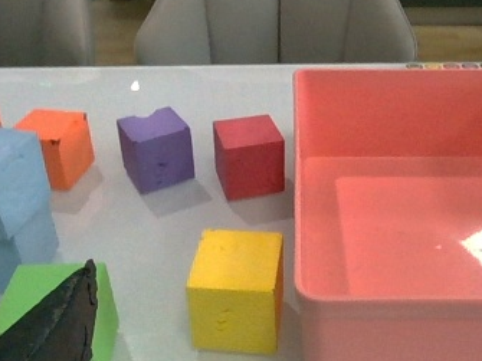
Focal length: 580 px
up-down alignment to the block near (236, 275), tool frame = down: 20 centimeters
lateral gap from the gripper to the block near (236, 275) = left: 3 centimeters
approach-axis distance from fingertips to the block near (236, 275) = 21 centimeters
